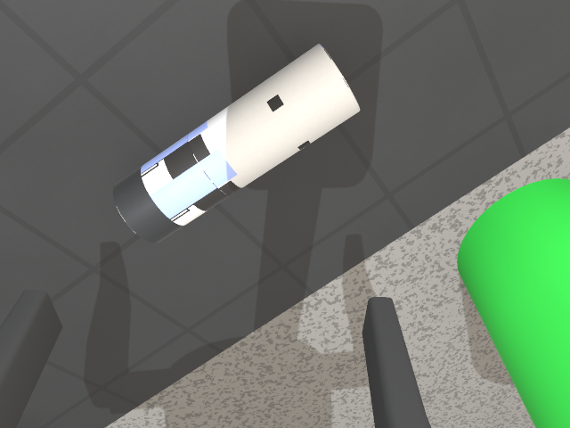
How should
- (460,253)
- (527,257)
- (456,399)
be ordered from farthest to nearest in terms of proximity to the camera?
(456,399) → (460,253) → (527,257)

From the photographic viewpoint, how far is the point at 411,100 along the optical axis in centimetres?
15.2

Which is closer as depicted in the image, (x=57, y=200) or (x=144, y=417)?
(x=57, y=200)

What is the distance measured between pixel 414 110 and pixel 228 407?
0.164 metres

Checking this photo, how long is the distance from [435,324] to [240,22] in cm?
16.7

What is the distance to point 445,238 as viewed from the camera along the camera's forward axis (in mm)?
196

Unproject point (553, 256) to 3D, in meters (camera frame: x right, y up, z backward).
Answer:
(0.088, -0.014, -0.158)

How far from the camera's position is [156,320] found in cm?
18.5

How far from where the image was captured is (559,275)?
15.2cm

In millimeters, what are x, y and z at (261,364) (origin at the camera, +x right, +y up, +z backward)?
(-11, -68, -219)

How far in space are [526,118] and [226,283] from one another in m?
0.121

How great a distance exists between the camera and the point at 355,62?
0.460 ft

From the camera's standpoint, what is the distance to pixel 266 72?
136 mm

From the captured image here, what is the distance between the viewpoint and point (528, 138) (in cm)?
17.1

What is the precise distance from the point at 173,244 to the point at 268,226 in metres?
0.033

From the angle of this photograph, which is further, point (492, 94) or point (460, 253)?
point (460, 253)

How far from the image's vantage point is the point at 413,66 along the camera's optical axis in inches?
5.70
